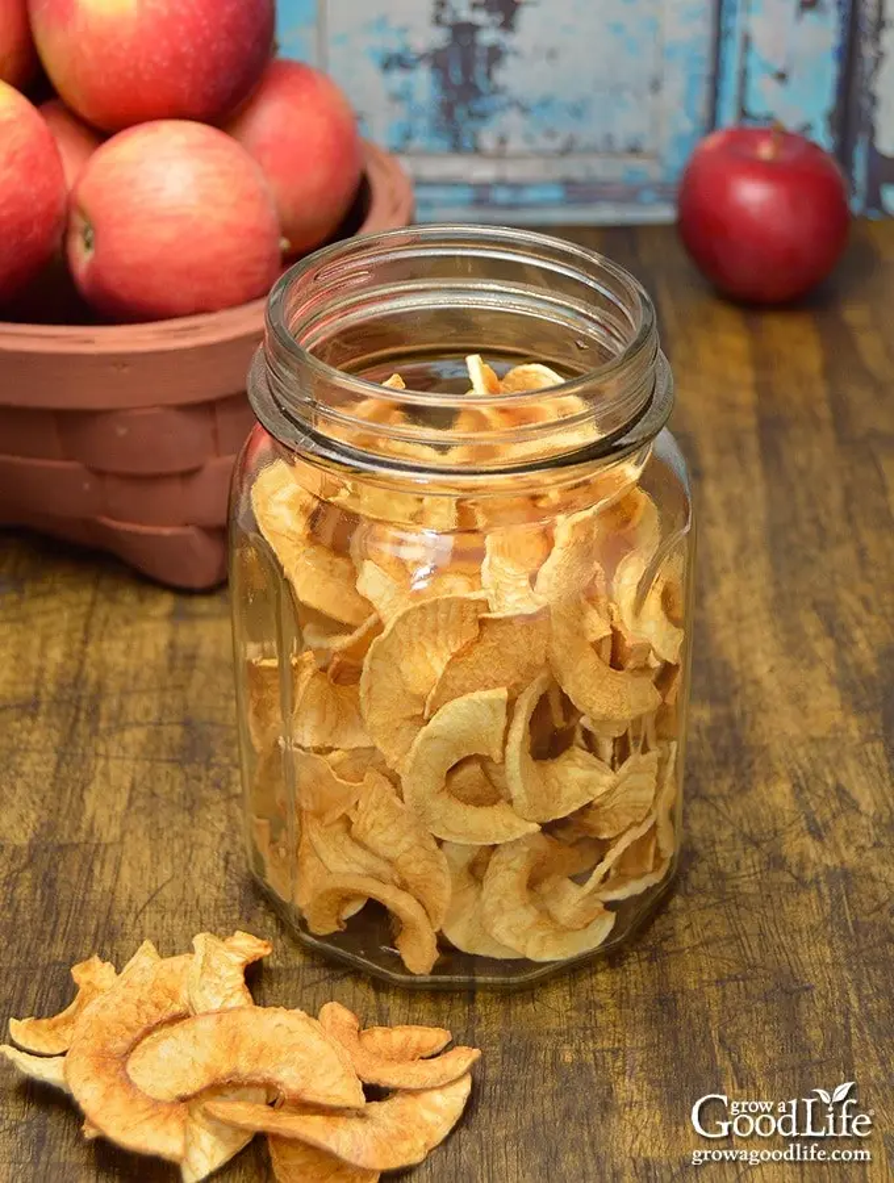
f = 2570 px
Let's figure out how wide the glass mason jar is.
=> About 10.4 cm.
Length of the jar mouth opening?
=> About 9.4 cm.
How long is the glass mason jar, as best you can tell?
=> About 17.5 cm.
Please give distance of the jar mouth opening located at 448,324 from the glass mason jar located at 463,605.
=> About 9.9 cm.
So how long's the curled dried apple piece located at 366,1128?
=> About 5.4 cm.
